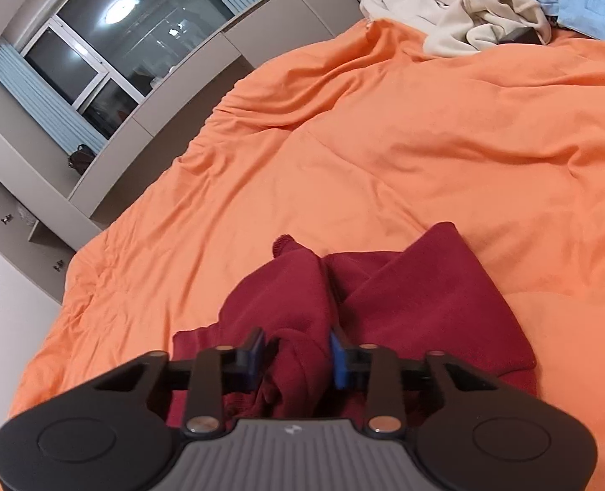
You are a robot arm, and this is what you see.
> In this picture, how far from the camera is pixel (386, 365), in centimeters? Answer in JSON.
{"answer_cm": 8.3}
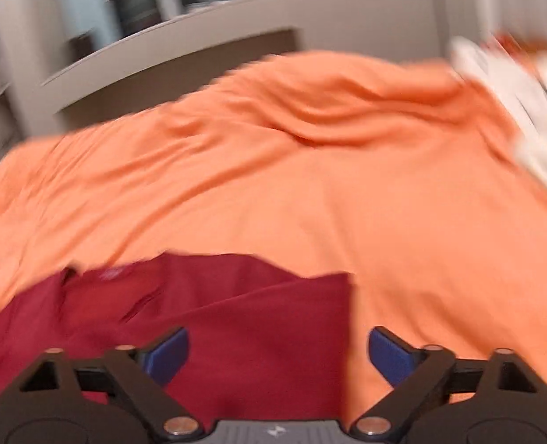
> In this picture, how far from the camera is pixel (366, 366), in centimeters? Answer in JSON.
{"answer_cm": 20.9}
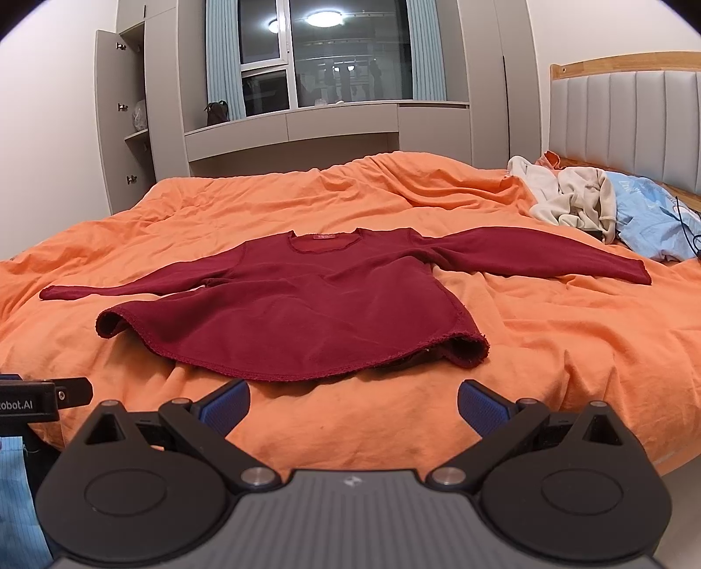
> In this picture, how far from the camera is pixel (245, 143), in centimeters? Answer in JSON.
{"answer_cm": 178.9}
